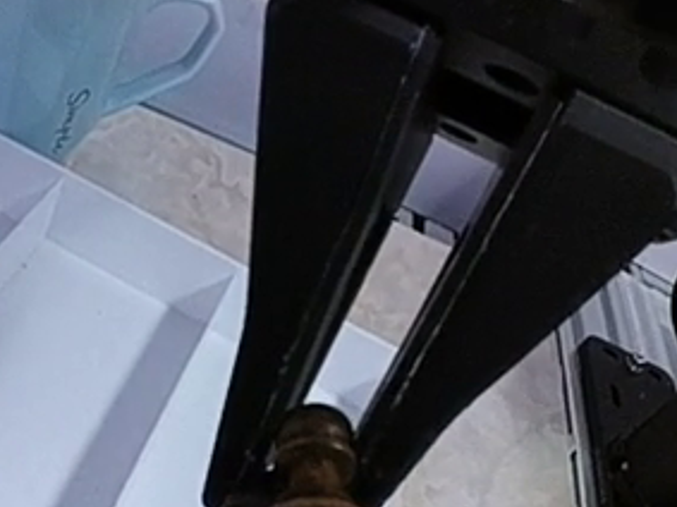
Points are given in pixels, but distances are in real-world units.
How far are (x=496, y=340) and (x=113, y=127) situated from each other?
34.8cm

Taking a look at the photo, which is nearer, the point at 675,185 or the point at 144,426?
the point at 675,185

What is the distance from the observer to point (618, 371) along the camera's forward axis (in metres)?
0.452

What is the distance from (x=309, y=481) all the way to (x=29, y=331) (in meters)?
0.222

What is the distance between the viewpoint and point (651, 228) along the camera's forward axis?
100mm

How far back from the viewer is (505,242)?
0.103 metres

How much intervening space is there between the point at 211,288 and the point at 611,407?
0.226m

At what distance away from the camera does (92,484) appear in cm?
26.8

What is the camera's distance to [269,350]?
0.111 metres

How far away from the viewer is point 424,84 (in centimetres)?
10.4

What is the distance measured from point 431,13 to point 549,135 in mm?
20

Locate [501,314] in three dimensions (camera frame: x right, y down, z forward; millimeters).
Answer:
(21, 8, 106)

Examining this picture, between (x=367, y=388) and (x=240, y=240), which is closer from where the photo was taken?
(x=367, y=388)

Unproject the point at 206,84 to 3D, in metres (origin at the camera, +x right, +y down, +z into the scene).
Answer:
(-0.079, -0.103, 0.502)

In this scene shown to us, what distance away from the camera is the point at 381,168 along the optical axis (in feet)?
0.341

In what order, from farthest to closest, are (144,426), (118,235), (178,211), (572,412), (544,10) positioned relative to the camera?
1. (572,412)
2. (178,211)
3. (118,235)
4. (144,426)
5. (544,10)

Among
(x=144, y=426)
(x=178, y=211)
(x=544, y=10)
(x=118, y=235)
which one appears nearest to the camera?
(x=544, y=10)

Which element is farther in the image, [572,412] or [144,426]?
[572,412]

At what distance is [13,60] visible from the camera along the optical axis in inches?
11.78

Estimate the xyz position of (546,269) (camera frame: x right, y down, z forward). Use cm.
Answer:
(2.6, 0.2, 10.3)

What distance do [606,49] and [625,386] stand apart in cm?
38.5

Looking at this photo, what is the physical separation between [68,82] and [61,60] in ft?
0.039

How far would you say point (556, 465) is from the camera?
1.279 ft
